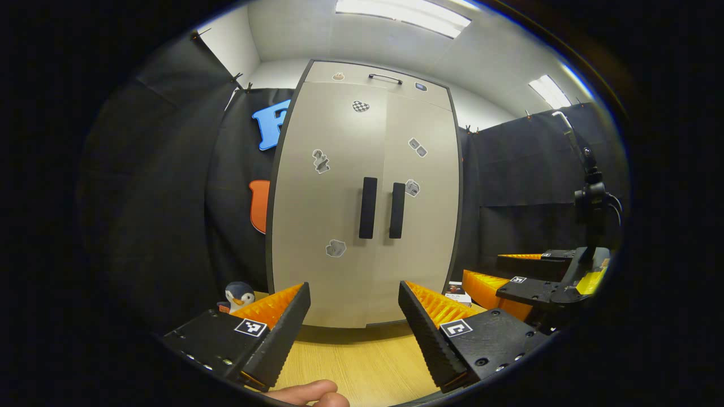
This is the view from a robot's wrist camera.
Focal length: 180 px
Less than 0.3 metres between the lens and the spot at pixel (319,249)? Yes or no? Answer: no
Need depth of the spot at pixel (238,104) from the camera. In m, please. Answer: 0.726 metres
Need depth of the spot at pixel (304,202) from the camera. In m, please. Answer: 0.372 metres
Find how much deeper the spot at pixel (246,146) is than the spot at pixel (443,108) in this image. In m, please. Answer: 0.303 metres
Depth reading at the spot at pixel (501,220)? In m, please. Answer: 0.944 metres
Give me the depth of the spot at pixel (400,225). In m, please. Answer: 0.396 metres
Let me check the distance from the spot at pixel (238,104) to the spot at pixel (319,249). In m, please. Answer: 1.076 metres
